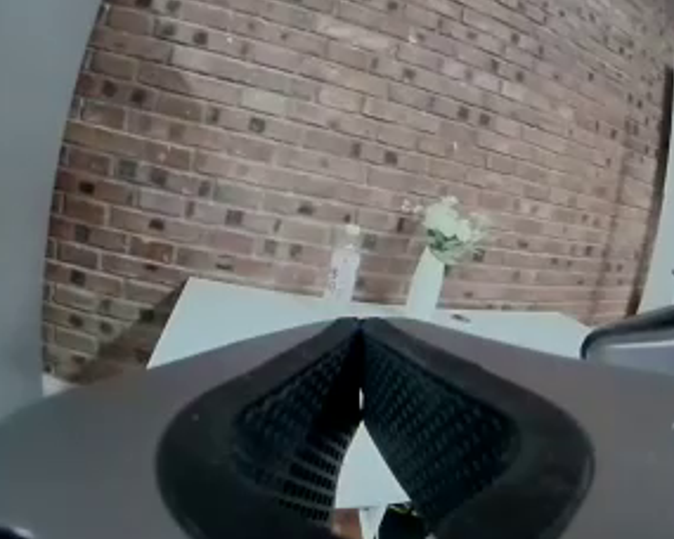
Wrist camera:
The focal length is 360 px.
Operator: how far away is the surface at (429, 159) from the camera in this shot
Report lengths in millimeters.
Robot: 932
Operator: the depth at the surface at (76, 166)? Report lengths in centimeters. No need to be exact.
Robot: 72
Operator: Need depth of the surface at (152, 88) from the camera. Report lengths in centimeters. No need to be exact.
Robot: 70
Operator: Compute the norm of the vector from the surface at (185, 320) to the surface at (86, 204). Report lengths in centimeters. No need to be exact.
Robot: 39
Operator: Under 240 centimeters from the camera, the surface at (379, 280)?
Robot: Yes
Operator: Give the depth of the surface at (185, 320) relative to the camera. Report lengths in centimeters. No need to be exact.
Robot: 69
